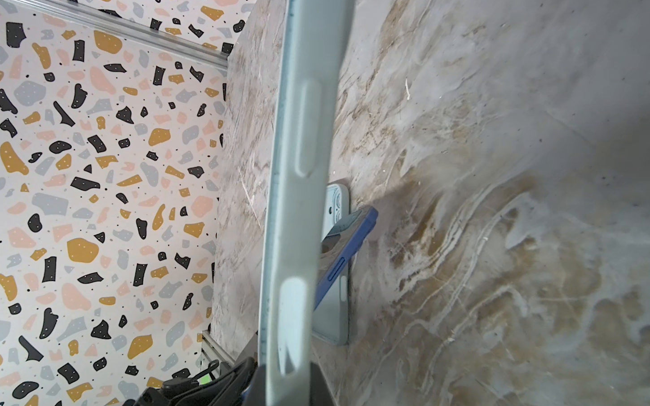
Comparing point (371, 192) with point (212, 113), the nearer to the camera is point (371, 192).
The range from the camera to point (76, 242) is 640 mm.
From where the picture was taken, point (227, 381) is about 181 mm away.
